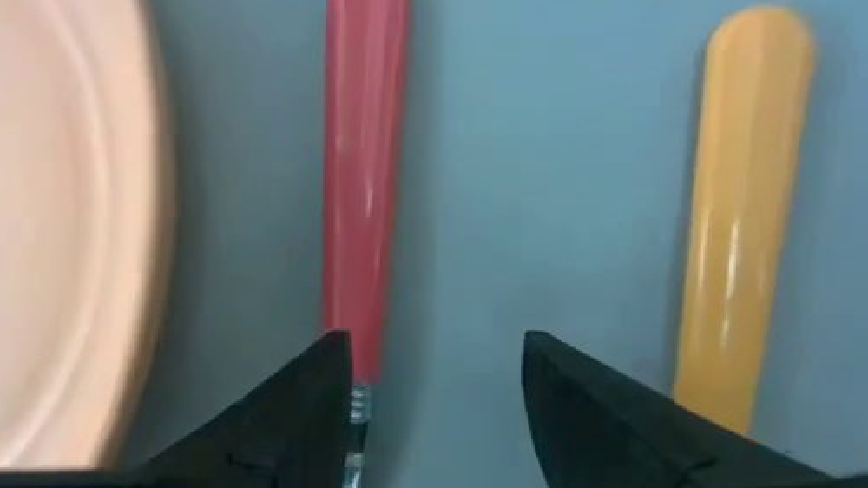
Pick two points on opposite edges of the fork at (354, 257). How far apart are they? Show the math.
True span ≈ 1.5 cm
Opposite edges: (324, 257), (390, 259)
Apparent span = sqrt((390 - 324)^2 + (259 - 257)^2) = 66 px
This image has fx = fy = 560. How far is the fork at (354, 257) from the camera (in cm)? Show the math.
Depth = focal length * true span / apparent span = 560 * 1.5 / 66 = 12.7 cm
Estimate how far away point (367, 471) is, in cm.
14.0
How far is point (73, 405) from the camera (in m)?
0.136
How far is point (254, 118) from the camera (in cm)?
14.7
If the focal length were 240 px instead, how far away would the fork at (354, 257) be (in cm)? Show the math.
Depth = focal length * true span / apparent span = 240 * 1.5 / 66 = 5.5 cm
